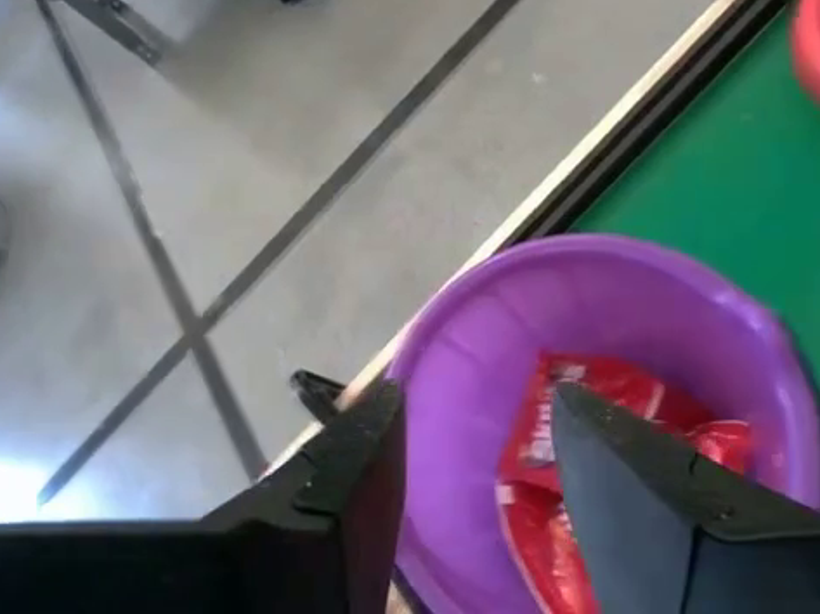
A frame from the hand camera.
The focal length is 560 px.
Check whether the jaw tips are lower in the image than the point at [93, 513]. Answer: no
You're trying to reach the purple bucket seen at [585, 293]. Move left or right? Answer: right
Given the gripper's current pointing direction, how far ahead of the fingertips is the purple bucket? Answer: 14.8 centimeters
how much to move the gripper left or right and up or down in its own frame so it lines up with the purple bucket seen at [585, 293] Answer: right 6.1 centimeters, down 2.7 centimeters
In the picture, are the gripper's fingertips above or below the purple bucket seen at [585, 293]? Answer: below
